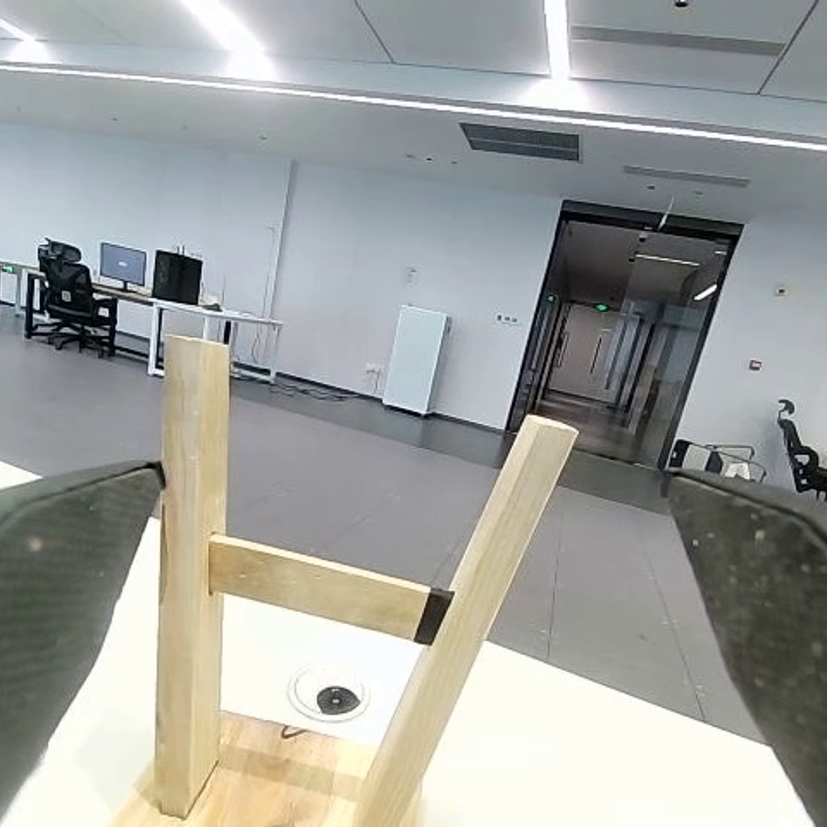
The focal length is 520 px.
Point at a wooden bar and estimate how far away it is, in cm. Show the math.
Pixel: (533, 466)
Edge pixels: (444, 619), (485, 637)
Apparent size = √((485 - 444)² + (637 - 619)²) = 45 px
Real size ≈ 2.1 cm
Depth = focal length × real size / apparent size = 520 × 2.1 / 45 = 24.3 cm
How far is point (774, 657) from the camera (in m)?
0.067
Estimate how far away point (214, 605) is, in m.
0.259
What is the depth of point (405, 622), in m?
0.248
